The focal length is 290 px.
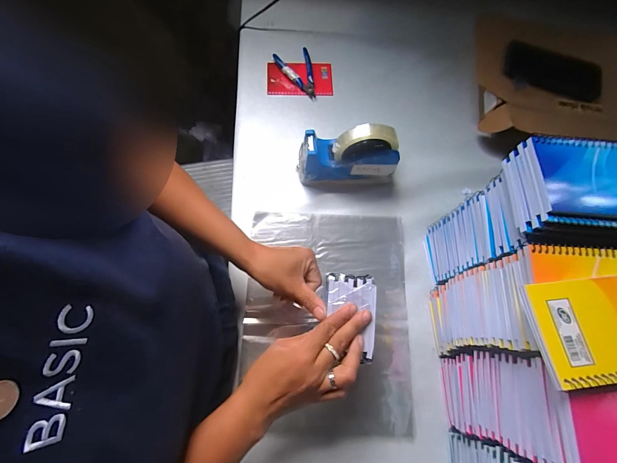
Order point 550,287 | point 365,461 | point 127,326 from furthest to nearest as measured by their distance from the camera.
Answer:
1. point 365,461
2. point 550,287
3. point 127,326

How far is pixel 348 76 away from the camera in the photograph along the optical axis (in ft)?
1.906

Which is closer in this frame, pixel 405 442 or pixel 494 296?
pixel 494 296

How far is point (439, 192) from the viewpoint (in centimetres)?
51.9

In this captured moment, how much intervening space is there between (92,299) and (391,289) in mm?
398

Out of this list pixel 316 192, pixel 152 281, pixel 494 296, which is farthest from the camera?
pixel 316 192

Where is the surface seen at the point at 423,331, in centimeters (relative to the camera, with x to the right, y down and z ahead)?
(18.0, 15.7, 44.9)

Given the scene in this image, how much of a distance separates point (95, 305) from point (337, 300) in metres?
0.228

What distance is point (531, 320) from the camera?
0.242 m

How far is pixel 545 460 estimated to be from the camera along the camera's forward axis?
0.244 meters

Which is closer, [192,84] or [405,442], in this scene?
[405,442]

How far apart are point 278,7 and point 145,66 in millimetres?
678

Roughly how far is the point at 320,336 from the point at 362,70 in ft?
1.729

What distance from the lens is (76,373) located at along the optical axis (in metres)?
0.168

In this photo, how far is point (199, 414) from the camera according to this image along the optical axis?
0.935 ft

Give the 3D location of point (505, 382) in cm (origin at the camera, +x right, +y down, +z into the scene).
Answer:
(20.9, 16.0, 30.4)

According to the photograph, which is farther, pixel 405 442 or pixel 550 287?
pixel 405 442

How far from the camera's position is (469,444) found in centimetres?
36.6

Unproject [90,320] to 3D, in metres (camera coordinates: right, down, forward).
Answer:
(-0.131, 0.054, 0.173)

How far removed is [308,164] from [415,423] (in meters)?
0.418

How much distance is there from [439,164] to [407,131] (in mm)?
87

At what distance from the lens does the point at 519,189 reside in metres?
0.296

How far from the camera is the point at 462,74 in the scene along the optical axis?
57.8cm
